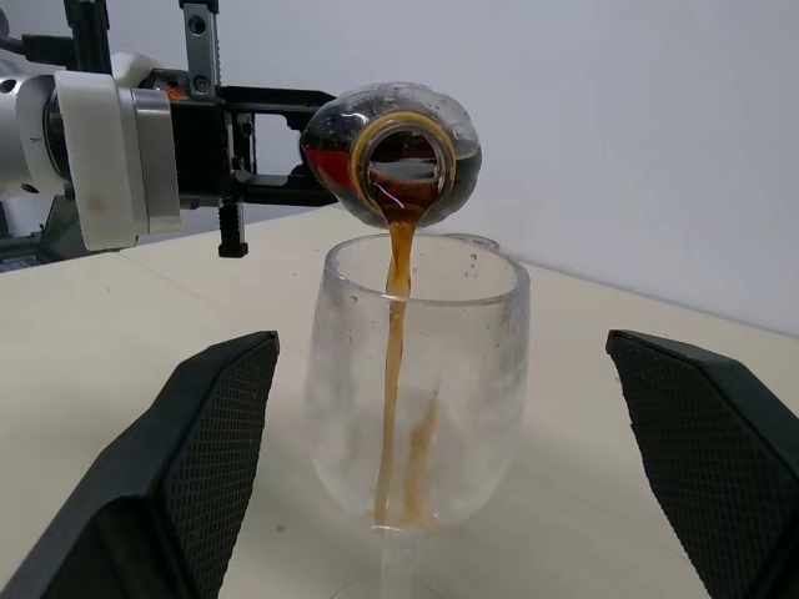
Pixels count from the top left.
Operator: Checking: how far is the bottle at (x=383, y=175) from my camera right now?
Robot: approx. 14.7 cm
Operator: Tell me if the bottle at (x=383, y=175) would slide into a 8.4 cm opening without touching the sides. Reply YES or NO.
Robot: YES
